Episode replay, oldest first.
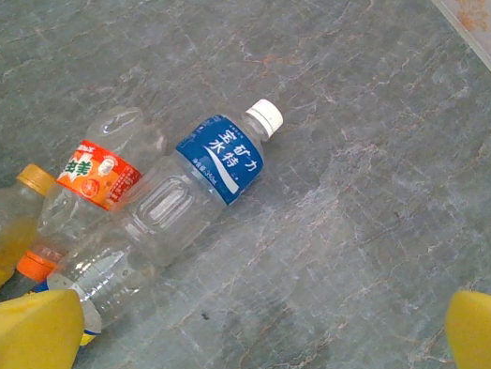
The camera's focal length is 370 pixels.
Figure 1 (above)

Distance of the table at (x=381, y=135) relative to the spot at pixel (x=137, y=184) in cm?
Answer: 22.9 cm
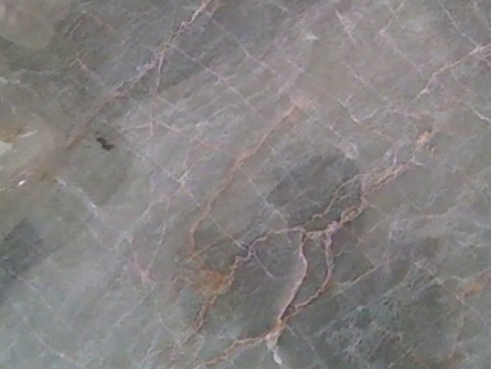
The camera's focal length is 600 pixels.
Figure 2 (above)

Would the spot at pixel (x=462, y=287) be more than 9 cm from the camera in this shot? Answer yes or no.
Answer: yes
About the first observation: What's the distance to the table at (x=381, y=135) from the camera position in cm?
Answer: 34.7 cm
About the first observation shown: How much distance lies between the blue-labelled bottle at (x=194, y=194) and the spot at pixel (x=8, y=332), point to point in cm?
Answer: 21.2 cm
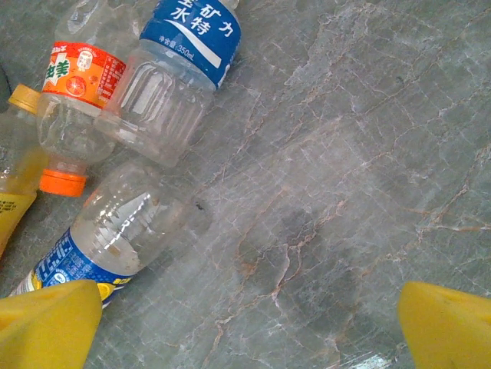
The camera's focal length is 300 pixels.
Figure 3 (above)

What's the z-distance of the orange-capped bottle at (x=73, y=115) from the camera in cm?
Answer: 21.8 cm
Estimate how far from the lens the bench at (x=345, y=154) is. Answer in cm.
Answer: 22.9 cm
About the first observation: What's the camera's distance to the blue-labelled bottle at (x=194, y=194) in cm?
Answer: 28.3 cm
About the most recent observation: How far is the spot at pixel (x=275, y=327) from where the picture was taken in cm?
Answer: 22.0 cm
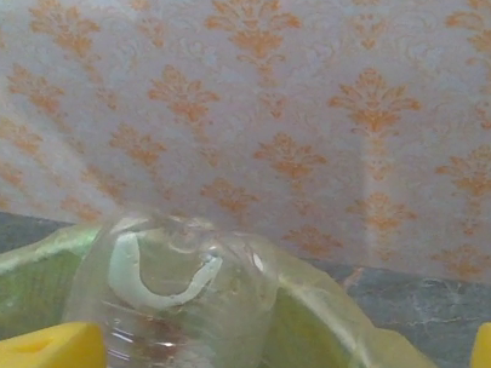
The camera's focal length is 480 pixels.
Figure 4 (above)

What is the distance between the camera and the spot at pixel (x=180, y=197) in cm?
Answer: 47.9 cm
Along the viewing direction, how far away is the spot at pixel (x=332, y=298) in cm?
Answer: 16.3 cm
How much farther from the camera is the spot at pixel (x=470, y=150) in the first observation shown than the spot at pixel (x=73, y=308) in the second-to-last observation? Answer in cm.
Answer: 25.4 cm
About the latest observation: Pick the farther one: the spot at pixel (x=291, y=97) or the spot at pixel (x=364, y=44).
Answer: the spot at pixel (x=291, y=97)
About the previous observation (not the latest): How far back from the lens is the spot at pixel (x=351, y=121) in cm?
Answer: 23.2 cm
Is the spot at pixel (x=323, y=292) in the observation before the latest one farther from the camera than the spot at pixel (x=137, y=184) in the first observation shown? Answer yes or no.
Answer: no
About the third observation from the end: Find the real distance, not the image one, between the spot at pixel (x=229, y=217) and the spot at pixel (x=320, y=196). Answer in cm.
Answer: 3.2 cm
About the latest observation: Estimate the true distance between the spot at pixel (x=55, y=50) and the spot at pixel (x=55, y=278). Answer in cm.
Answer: 20.5 cm
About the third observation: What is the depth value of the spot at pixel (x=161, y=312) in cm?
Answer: 23.6 cm
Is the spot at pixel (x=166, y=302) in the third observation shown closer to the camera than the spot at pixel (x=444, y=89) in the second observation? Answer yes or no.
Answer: no
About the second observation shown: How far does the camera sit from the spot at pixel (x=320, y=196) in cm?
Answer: 20.2 cm
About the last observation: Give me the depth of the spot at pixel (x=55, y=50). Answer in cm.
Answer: 36.2 cm
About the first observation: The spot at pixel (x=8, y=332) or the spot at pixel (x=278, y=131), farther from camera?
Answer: the spot at pixel (x=278, y=131)
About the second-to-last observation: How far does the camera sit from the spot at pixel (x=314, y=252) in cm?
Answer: 22.3 cm
